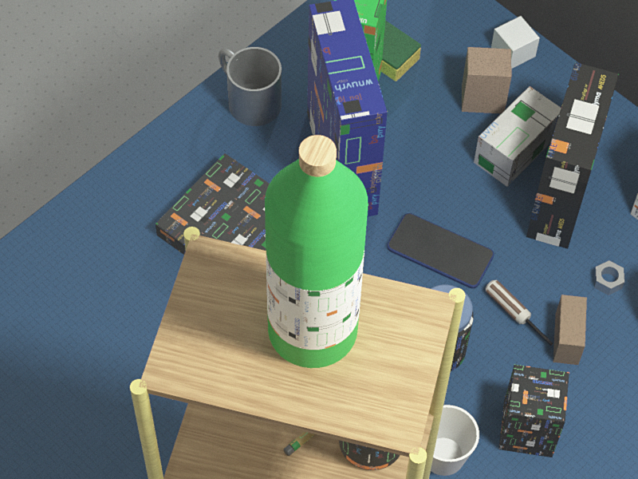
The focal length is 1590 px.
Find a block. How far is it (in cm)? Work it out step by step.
Pixel: (517, 40)
Opposite edges: (501, 25), (529, 58)
Size in the image = √((529 − 501)² + (58 − 25)²) = 43 px
True size ≈ 6.6 cm
Depth = focal length × true size ÷ size in the image = 1590 × 6.6 ÷ 43 = 244.0 cm
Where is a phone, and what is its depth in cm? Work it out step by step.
Pixel: (440, 251)
Opposite edges: (395, 230), (486, 271)
Size in the image = √((486 − 395)² + (271 − 230)²) = 100 px
True size ≈ 14.1 cm
Depth = focal length × true size ÷ size in the image = 1590 × 14.1 ÷ 100 = 224.2 cm
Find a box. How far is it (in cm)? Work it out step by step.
Pixel: (486, 80)
Opposite edges: (463, 79), (510, 81)
Size in the image = √((510 − 463)² + (81 − 79)²) = 47 px
True size ≈ 6.8 cm
Depth = focal length × true size ÷ size in the image = 1590 × 6.8 ÷ 47 = 230.0 cm
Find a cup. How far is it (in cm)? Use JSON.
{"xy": [454, 441], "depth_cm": 209.3}
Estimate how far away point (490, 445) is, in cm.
209.6
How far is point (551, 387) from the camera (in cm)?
201.3
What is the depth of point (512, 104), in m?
2.290
